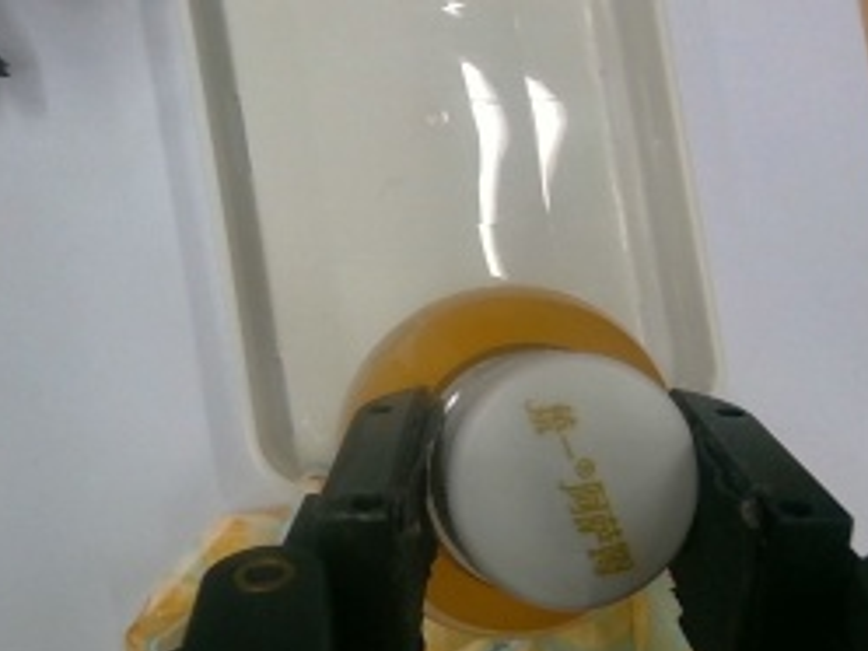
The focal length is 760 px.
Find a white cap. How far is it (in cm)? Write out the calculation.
Location: (561, 463)
Opposite edges: (434, 457), (693, 503)
Size in the image = sqrt((693 - 434)**2 + (503 - 457)**2) = 263 px
True size ~ 3.2 cm
Distance from the camera = focal length * true size / size in the image = 760 * 3.2 / 263 = 9.2 cm
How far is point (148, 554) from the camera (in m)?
0.318
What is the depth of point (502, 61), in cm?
35.6
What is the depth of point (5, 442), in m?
0.306
